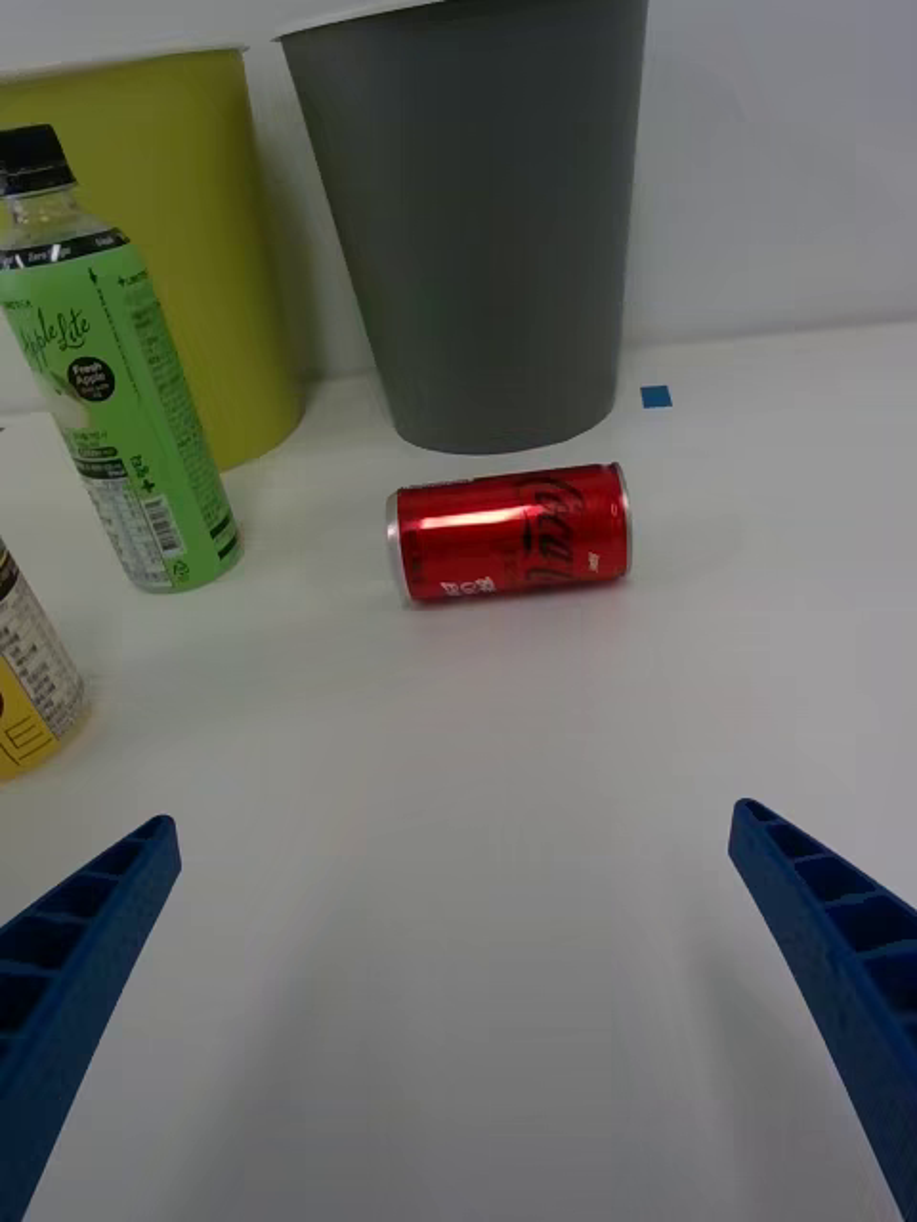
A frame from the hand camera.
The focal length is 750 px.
1. how wide the red can is in centimeters?
5.2 centimeters
